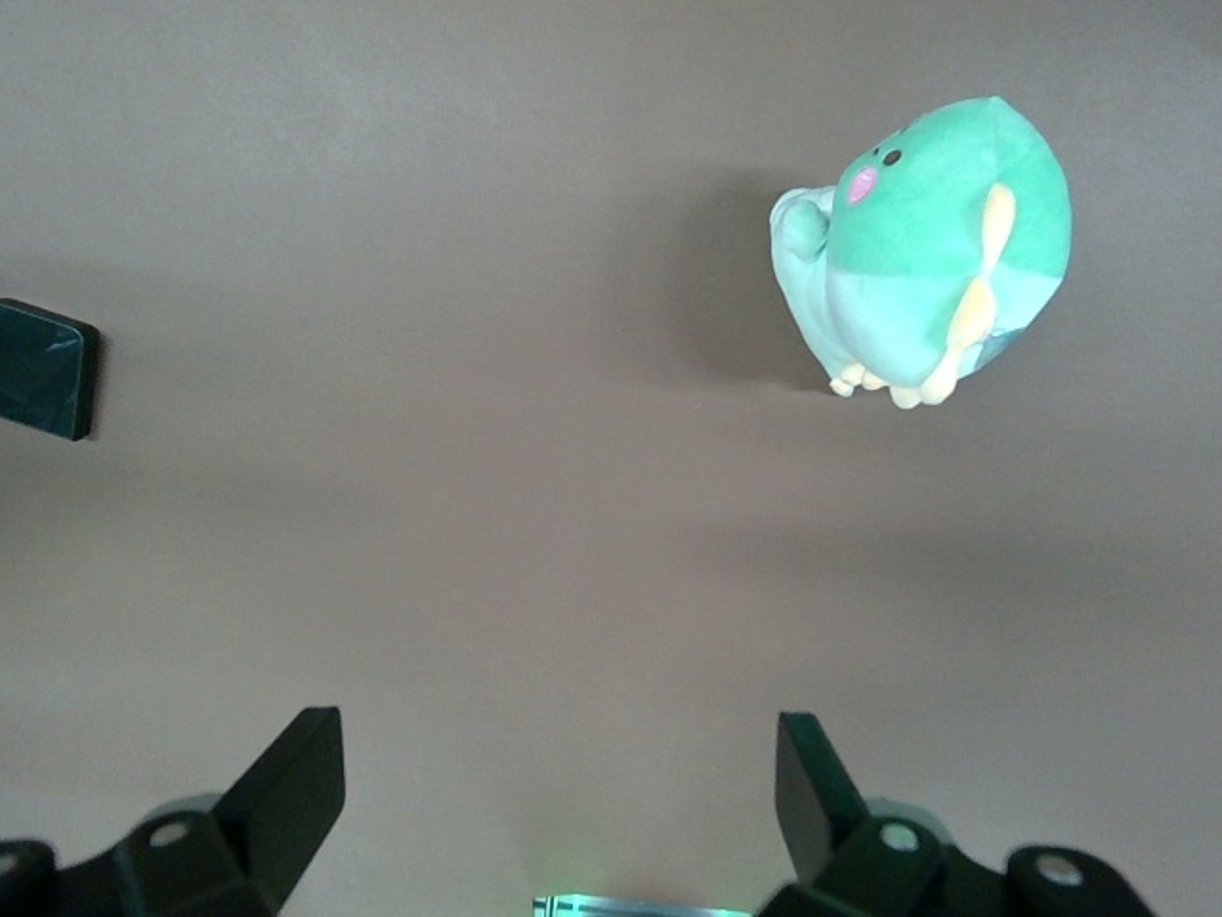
How far does the green plush toy lie from the point of view of this shot in cm? Round it. Reply in plain English.

In this image, the depth of the green plush toy is roughly 31cm.

How long is the green plush toy please in cm? Round it. Reply in plain English.

Measured along its longest side, the green plush toy is about 16cm.

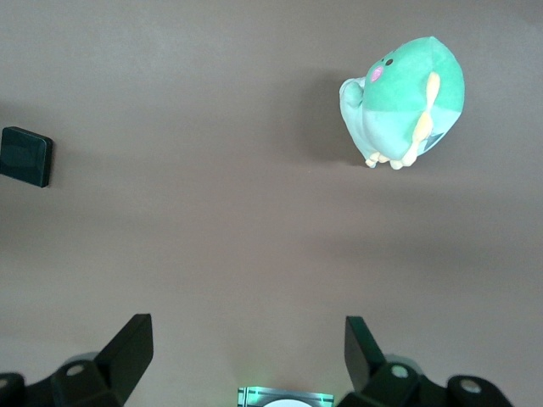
How far does the green plush toy lie from the point of view of this shot in cm? Round it. Reply in plain English.

In this image, the depth of the green plush toy is roughly 33cm.

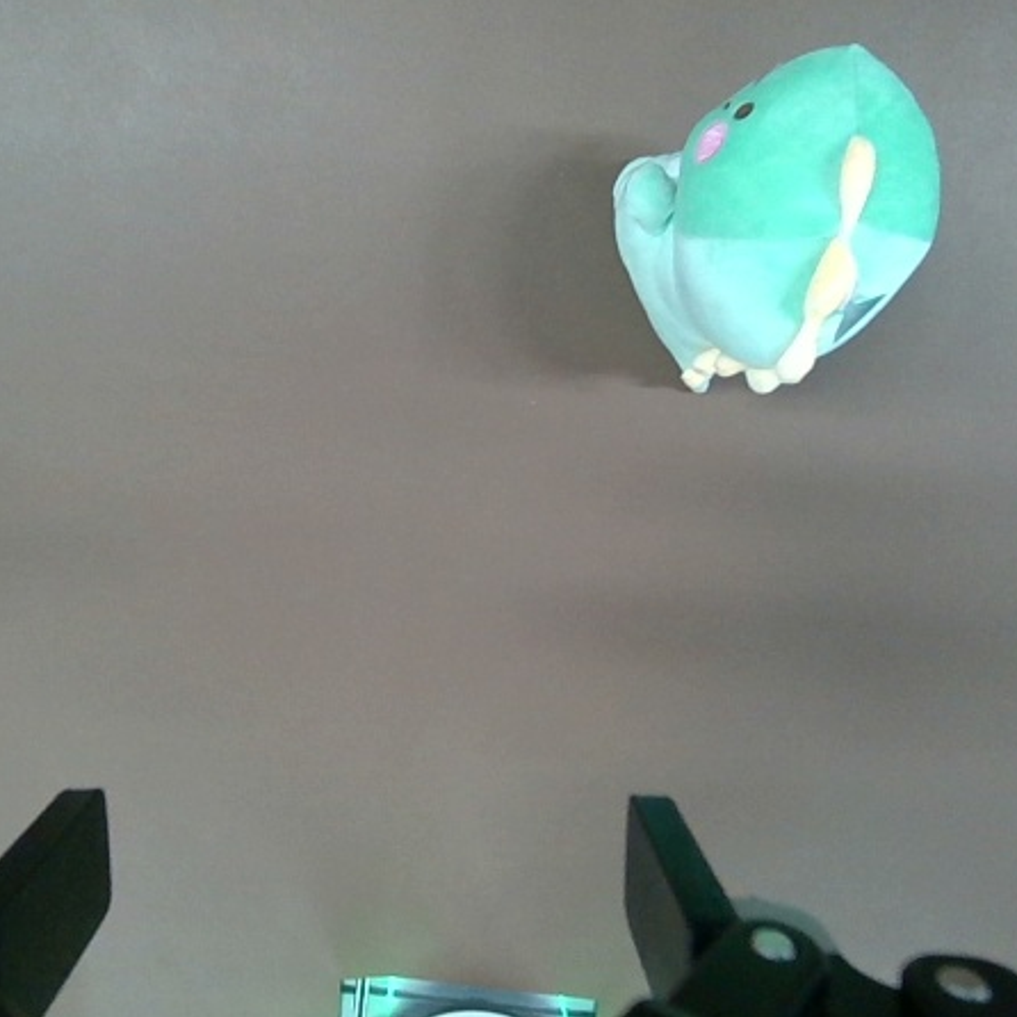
How far does the green plush toy lie from the point of view of this shot in cm? Round it. Reply in plain English.

In this image, the depth of the green plush toy is roughly 34cm.

